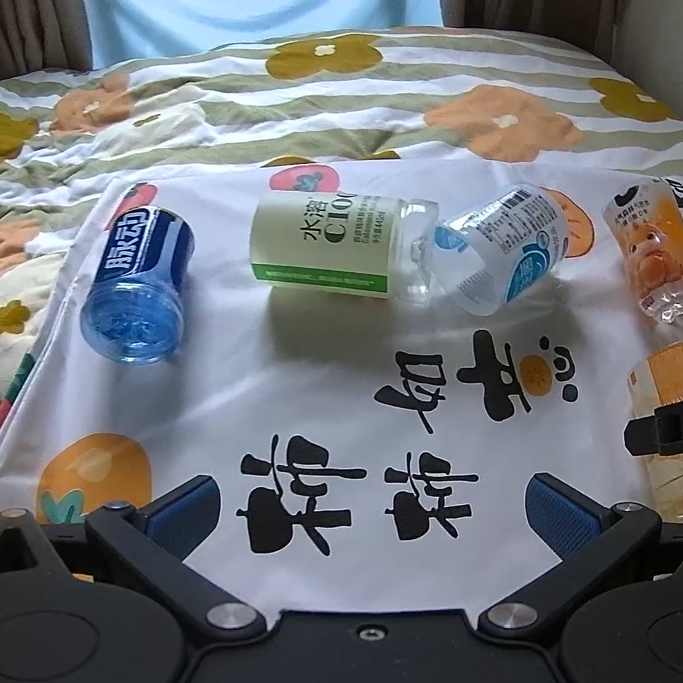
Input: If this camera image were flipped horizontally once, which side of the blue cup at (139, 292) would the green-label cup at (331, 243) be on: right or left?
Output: left
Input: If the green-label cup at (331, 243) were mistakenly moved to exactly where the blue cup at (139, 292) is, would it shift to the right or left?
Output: left
